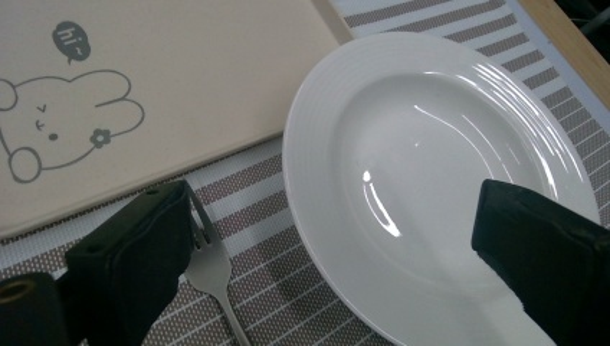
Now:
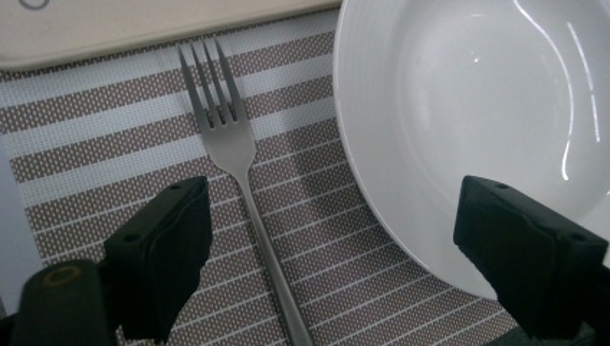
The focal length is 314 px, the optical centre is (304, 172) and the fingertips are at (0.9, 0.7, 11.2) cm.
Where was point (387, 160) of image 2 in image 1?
[348, 252]
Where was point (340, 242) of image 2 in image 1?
[324, 342]
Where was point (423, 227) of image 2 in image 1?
[395, 308]
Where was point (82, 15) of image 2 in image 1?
[69, 178]
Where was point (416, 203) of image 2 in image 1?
[383, 287]
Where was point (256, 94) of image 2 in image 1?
[225, 216]
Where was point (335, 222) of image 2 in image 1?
[317, 321]
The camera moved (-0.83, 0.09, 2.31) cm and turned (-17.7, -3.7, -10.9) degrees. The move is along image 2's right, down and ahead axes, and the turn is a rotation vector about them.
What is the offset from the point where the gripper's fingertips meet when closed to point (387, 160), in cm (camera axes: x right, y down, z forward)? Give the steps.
Same point in image 1: (348, 252)
Lens distortion: small
With the camera's turn undone = (348, 252) rotated by (17.7, 3.7, 10.9) degrees = (361, 163)
Shift in x = 361 - 387 = -26 px
Pixels from centre = 361 - 304 = 57 px
Depth = (focal length · move right - pixels from centre · move ahead) / shift = (314 · (-0.83) - 57 · 2.31) / (-26) = (-260.62 - 131.67) / (-26) = -392.29 / (-26) = 15.1 cm
Right of the camera = (x - centre x) · depth / focal length = (387 - 304) · 15.1 / 314 = 4.0 cm
Down from the camera = (y - centre y) · depth / focal length = (160 - 172) · 15.1 / 314 = -0.6 cm
Offset = (right, down, depth) - fingertips = (4.0, -0.6, 15.1) - (0.9, 0.7, 11.2) = (3.1, -1.3, 3.9) cm
Between the fingers? no
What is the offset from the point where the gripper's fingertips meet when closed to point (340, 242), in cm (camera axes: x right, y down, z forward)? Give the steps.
Same point in image 1: (324, 342)
Lens distortion: small
With the camera's turn undone = (324, 342) rotated by (17.7, 3.7, 10.9) degrees = (321, 235)
Shift in x = 321 - 340 = -19 px
Pixels from centre = 321 - 304 = 17 px
Depth = (focal length · move right - pixels from centre · move ahead) / shift = (314 · (-0.83) - 17 · 2.31) / (-19) = (-260.62 - 39.27) / (-19) = -299.89 / (-19) = 15.8 cm
Right of the camera = (x - centre x) · depth / focal length = (340 - 304) · 15.8 / 314 = 1.8 cm
Down from the camera = (y - centre y) · depth / focal length = (242 - 172) · 15.8 / 314 = 3.5 cm
Offset = (right, down, depth) - fingertips = (1.8, 3.5, 15.8) - (0.9, 0.7, 11.2) = (0.9, 2.8, 4.6) cm
Between the fingers? no
